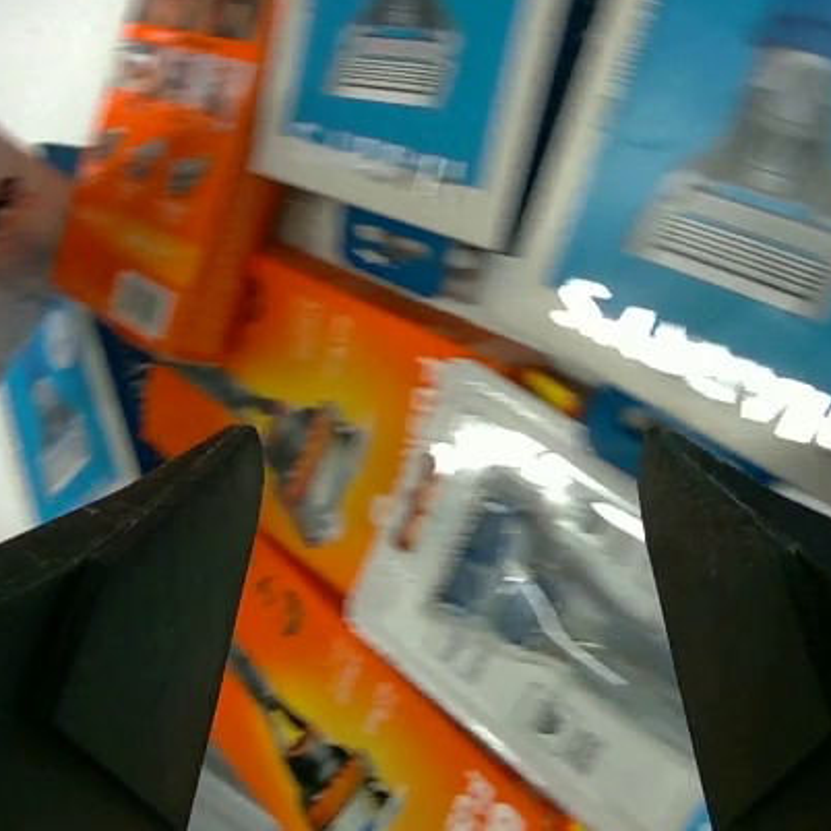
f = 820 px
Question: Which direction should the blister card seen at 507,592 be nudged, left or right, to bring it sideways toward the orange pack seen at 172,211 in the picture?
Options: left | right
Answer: left

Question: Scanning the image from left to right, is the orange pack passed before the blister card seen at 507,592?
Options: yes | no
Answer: yes

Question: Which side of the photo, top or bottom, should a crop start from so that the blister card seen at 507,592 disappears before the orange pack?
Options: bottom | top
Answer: bottom

